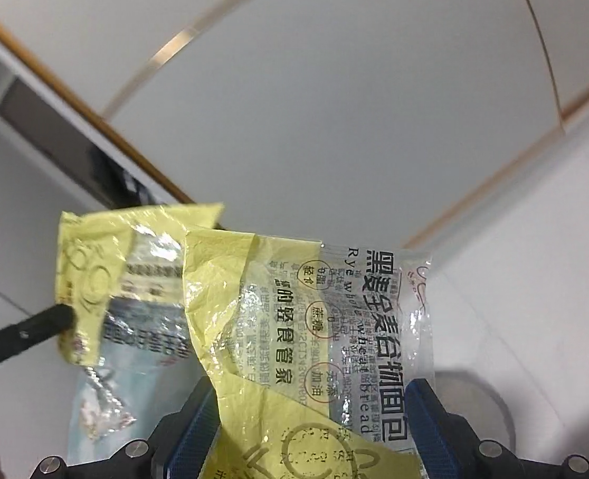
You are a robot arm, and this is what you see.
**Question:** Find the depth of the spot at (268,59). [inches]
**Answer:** The range from the camera to the spot at (268,59) is 16.9 inches.

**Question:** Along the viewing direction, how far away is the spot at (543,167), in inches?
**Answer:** From where the picture was taken, the spot at (543,167) is about 26.2 inches away.

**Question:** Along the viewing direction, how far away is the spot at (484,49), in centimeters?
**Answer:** The distance from the camera to the spot at (484,49) is 47.8 centimeters.

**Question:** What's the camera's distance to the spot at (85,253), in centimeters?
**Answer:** The spot at (85,253) has a depth from the camera of 19.3 centimeters.

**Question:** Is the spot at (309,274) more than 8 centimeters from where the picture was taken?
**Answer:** Yes

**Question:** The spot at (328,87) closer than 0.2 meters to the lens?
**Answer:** No

